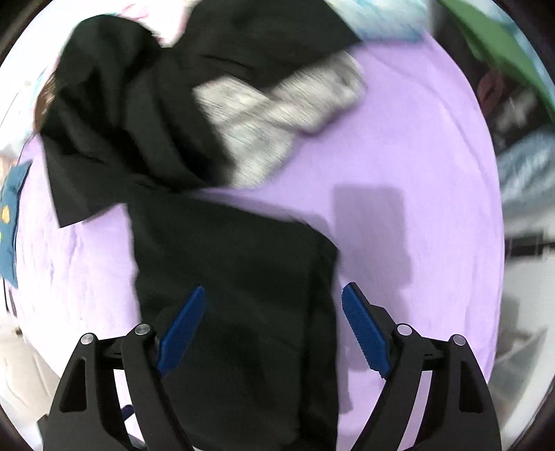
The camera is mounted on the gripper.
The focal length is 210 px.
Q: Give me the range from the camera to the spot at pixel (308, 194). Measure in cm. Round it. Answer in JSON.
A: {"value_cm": 26}
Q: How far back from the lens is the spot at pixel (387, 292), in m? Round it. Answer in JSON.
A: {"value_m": 0.22}
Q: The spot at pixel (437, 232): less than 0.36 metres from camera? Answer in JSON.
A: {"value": true}
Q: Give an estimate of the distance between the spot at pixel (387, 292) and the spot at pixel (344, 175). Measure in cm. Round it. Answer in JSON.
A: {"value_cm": 15}
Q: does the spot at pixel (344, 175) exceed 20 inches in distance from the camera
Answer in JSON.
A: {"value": false}
